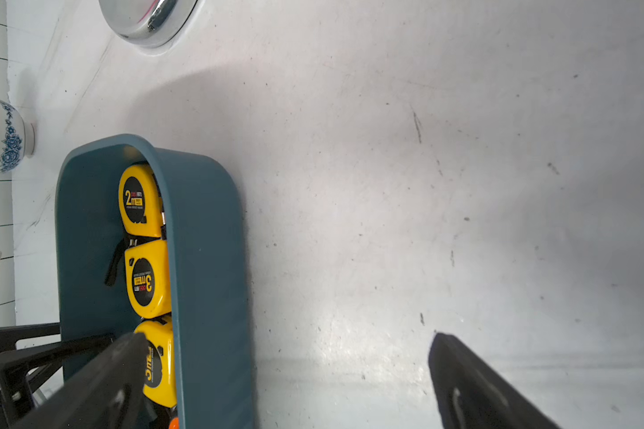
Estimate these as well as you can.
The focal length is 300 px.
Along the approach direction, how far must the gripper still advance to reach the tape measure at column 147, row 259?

4 inches more.

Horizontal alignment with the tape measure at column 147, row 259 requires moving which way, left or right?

Left, I think.

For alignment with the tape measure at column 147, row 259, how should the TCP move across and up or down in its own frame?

It's 4 inches left and 2 inches down.

